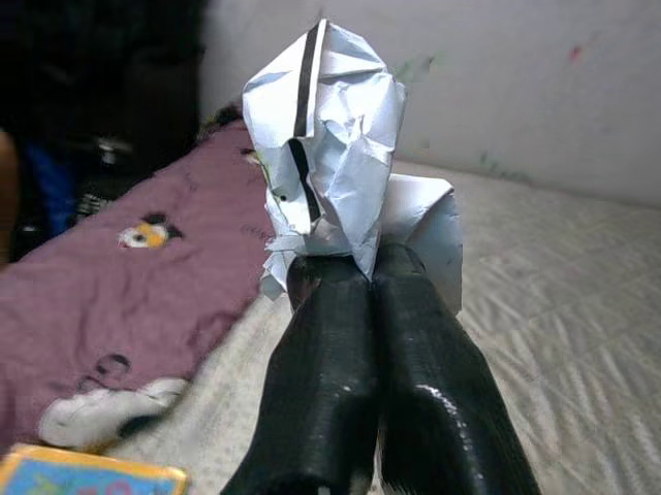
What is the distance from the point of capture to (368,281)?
0.258ft

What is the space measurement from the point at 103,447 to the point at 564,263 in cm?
90.3

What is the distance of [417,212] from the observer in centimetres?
10.1

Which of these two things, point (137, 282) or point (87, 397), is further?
point (137, 282)

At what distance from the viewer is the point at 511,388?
1.971 feet

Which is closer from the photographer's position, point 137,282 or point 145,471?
point 145,471

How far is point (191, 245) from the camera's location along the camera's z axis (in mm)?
783

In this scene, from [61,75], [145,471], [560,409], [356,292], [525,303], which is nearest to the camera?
[356,292]

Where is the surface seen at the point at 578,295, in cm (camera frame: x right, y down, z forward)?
(48.7, 9.6, 81.6)

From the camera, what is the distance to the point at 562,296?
80.6 cm

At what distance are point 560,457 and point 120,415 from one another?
0.525 m

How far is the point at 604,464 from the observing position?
0.516 m

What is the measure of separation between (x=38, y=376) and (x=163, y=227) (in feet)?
1.293

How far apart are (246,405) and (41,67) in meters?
0.984

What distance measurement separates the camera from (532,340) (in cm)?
69.2

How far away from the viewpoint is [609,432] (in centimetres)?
55.5

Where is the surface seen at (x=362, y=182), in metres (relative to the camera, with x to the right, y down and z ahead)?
(0.006, -0.013, 0.082)

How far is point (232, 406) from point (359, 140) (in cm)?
52.0

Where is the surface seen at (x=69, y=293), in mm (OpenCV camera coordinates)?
(-394, 71, 633)

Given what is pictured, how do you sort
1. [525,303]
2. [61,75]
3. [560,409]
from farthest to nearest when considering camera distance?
[61,75], [525,303], [560,409]

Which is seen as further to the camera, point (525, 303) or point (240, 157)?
point (240, 157)

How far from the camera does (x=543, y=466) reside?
0.504m

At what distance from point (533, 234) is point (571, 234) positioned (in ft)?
0.361
